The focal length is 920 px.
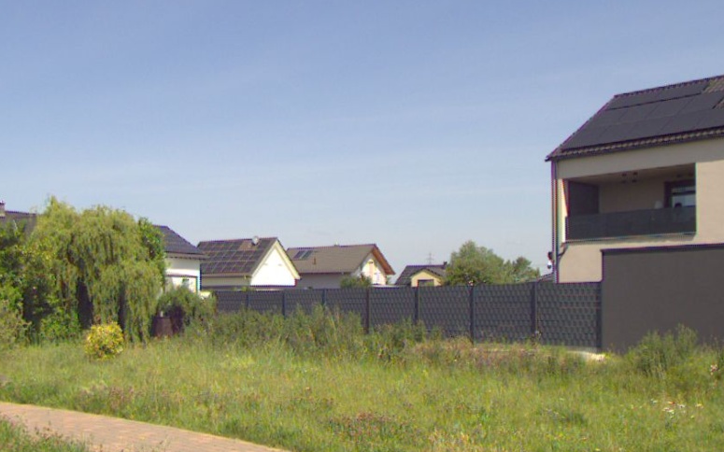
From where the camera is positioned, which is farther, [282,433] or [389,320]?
[389,320]

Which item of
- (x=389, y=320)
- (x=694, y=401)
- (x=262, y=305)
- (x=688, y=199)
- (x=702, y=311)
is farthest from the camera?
(x=262, y=305)

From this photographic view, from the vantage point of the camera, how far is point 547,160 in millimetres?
35540

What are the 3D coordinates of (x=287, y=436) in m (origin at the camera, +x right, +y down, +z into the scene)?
(-0.73, 1.95, 8.78)

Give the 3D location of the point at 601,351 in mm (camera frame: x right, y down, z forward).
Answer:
(7047, 3704, 29319)

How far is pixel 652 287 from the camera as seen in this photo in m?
30.1

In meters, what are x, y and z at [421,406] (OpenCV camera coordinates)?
(0.65, 2.00, 10.75)

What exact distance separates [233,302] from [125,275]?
5.49m

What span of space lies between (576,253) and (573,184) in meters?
3.03

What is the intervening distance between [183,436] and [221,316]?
105 ft

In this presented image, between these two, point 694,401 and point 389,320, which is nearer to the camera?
point 694,401

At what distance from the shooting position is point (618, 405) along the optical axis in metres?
11.0

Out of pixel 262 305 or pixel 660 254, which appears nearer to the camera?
pixel 660 254

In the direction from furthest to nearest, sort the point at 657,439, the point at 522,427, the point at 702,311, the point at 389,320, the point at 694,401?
1. the point at 389,320
2. the point at 702,311
3. the point at 694,401
4. the point at 522,427
5. the point at 657,439

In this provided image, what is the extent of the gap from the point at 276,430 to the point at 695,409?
5.18m

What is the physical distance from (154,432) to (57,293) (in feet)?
117

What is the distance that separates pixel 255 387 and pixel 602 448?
550 centimetres

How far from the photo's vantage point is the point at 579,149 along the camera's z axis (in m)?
34.8

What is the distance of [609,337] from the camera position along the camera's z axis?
30.9m

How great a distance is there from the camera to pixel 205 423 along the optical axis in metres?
9.68

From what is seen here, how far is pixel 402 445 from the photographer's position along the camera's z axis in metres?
7.89

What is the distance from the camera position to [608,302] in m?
30.9

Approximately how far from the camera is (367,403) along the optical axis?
430 inches
